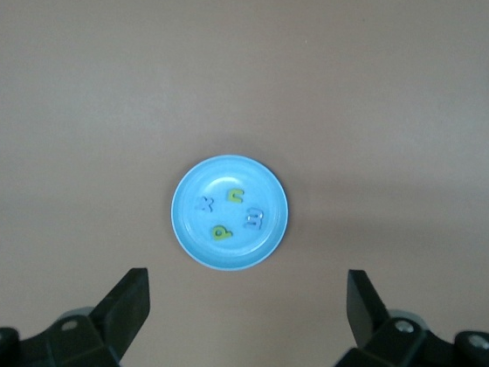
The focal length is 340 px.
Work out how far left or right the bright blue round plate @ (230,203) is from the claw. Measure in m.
0.060 left
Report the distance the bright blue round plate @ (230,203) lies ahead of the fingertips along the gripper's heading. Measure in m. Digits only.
0.433
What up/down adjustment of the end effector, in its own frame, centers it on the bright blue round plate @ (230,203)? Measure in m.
0.050 down
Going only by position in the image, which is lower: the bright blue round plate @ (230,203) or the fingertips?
the fingertips
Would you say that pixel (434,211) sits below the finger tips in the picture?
no
